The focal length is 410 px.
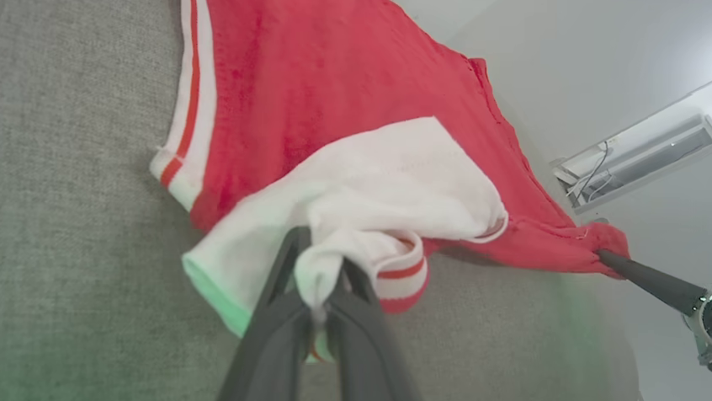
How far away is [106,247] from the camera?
11.6cm

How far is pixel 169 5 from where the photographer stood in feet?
0.545

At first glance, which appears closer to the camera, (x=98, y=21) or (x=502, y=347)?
(x=98, y=21)

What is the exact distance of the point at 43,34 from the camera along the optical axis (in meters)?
0.123

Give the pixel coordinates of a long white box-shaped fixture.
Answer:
[644,157]

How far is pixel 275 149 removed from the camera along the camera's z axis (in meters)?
0.158

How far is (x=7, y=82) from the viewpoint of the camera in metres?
0.110

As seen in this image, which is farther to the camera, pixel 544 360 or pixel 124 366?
pixel 544 360

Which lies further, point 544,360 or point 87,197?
point 544,360

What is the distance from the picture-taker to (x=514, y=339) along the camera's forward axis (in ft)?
0.935

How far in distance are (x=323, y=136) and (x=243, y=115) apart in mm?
40

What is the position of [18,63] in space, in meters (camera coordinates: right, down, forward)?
(-0.104, -0.042, 0.114)

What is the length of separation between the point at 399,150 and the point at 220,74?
0.079 meters

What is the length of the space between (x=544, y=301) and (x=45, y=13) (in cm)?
36.7

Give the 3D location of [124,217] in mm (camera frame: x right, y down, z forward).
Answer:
(-72, 5, 122)

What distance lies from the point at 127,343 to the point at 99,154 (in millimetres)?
58

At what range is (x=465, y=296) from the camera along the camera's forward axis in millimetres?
259

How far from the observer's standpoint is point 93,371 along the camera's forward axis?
0.106 metres
